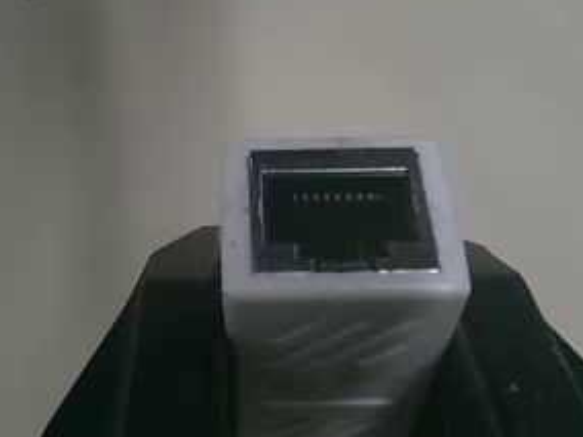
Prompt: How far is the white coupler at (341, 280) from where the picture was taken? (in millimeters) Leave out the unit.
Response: 69

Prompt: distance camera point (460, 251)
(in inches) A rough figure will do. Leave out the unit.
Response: 3

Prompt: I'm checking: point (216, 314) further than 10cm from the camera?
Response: no

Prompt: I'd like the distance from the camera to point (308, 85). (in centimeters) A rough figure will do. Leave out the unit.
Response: 13

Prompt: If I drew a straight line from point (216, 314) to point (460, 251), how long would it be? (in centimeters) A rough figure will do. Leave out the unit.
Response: 2

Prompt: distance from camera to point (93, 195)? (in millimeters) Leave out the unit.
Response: 114

